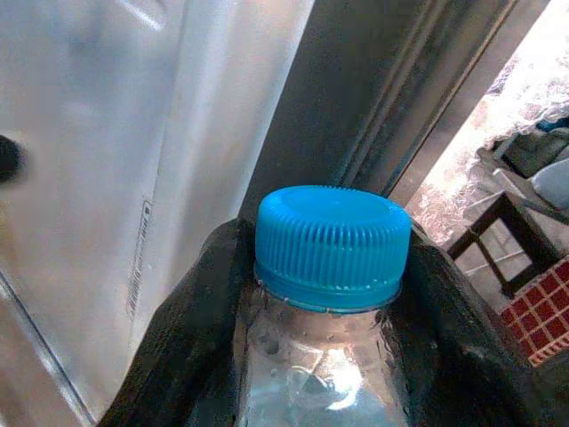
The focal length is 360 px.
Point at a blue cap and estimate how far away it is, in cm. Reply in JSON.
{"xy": [331, 237], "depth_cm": 6.4}
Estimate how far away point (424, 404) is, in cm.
6.8
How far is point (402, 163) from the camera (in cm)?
9.2
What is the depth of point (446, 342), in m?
0.06
